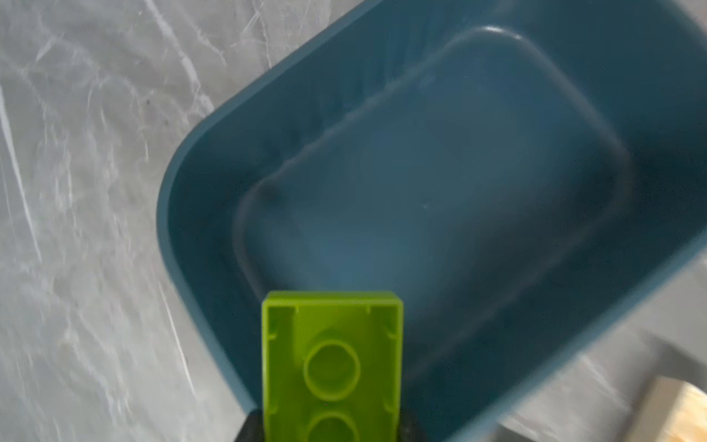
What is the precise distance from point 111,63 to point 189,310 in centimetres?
19.2

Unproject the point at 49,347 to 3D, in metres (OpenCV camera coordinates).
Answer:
(-0.180, 0.070, 0.213)

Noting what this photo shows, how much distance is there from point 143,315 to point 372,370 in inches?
7.25

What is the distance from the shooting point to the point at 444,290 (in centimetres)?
20.9

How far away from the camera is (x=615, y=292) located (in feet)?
0.510

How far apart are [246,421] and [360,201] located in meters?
0.146

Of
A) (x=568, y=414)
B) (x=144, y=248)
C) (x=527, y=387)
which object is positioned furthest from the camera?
(x=144, y=248)

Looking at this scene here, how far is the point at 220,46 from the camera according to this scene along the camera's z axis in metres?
0.246

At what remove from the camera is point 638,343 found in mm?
207

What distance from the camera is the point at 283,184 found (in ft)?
0.721

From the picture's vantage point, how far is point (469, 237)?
0.703 feet

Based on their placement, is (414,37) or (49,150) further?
(49,150)

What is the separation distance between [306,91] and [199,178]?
66 mm

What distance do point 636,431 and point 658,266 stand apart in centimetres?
9.6

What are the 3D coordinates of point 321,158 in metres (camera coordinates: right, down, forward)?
(-0.020, -0.035, 0.223)

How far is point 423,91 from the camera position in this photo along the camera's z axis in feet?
0.753

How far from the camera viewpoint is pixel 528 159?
22.2 cm

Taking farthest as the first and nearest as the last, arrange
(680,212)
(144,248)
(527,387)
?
1. (144,248)
2. (680,212)
3. (527,387)

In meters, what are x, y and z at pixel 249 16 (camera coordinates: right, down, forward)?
(-0.072, -0.130, 0.250)

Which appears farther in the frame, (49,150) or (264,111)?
(49,150)

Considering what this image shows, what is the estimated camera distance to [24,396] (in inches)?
8.20

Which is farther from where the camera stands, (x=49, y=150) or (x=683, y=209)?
(x=49, y=150)

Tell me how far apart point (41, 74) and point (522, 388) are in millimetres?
333
